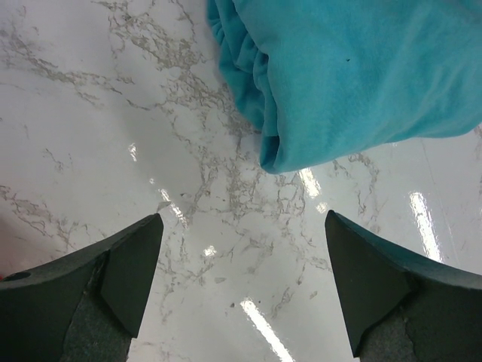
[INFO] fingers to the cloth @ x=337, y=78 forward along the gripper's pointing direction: 88 millimeters
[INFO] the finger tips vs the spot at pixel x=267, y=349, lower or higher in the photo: Higher
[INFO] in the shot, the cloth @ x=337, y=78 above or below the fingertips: Above
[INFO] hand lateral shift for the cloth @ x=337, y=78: Right: 60 millimeters
